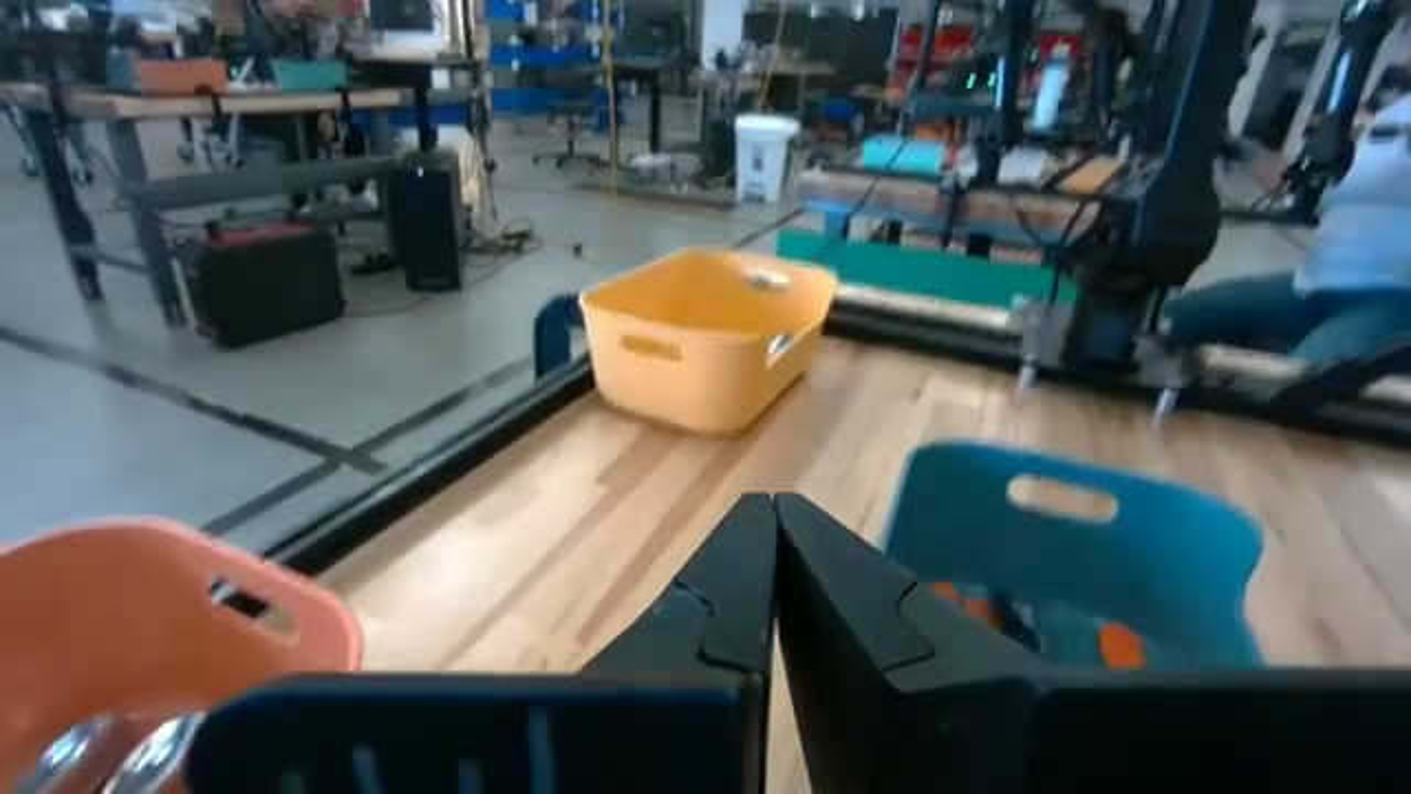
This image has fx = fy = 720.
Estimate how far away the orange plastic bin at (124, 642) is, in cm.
27.0
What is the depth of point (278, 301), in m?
2.752
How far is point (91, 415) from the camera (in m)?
2.154
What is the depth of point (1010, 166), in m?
1.705
